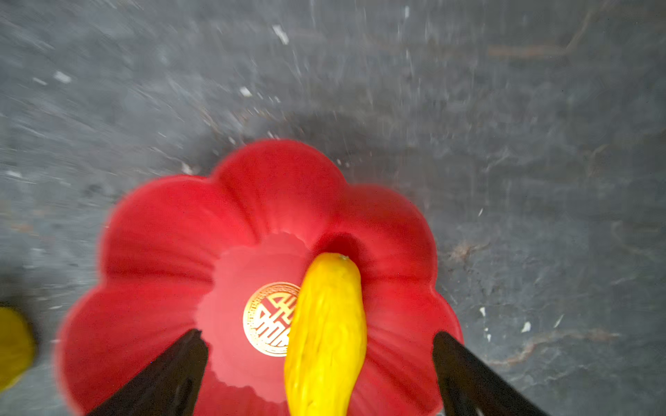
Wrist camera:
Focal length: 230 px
the fruit bowl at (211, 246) offset from gripper (L/R) - left: 8.5 centimetres
depth at the fruit bowl - 18.2 centimetres
